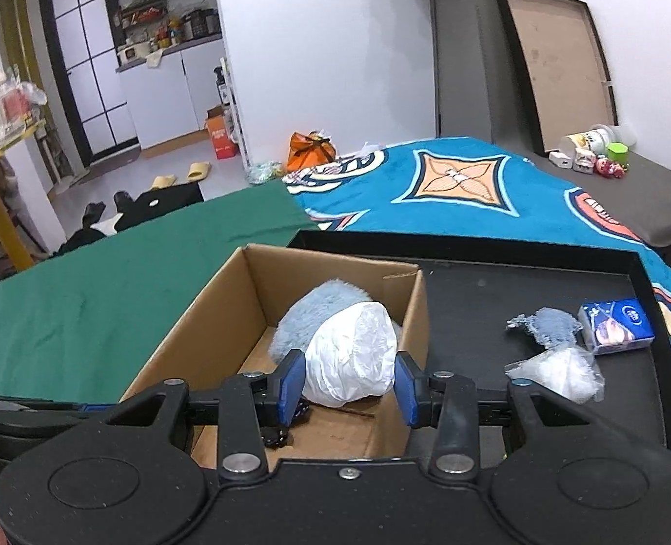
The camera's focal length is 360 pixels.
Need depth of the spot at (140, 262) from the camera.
499 mm
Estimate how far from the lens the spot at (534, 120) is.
640 mm
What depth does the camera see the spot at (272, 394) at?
95 mm
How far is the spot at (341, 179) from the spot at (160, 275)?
323 mm
